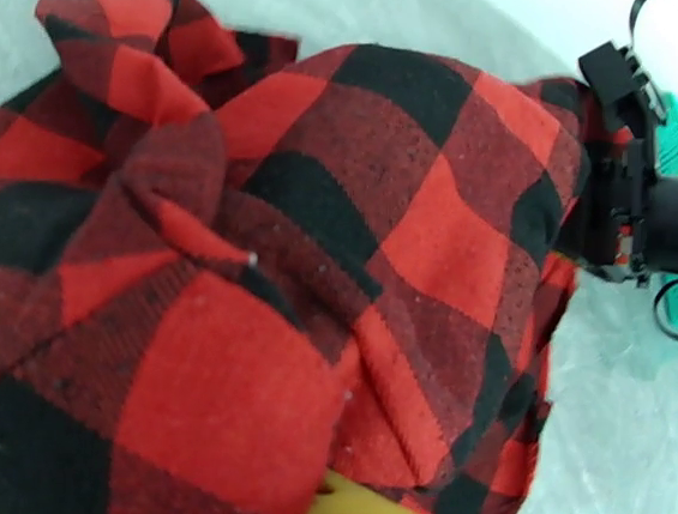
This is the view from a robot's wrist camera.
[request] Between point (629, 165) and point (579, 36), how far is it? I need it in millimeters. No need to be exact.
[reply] 425 millimetres
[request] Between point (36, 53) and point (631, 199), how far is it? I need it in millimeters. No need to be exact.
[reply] 321 millimetres
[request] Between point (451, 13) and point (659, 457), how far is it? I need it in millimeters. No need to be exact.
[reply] 553 millimetres
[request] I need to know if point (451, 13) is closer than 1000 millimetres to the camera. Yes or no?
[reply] yes
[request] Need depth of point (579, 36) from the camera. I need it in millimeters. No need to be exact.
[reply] 541 millimetres
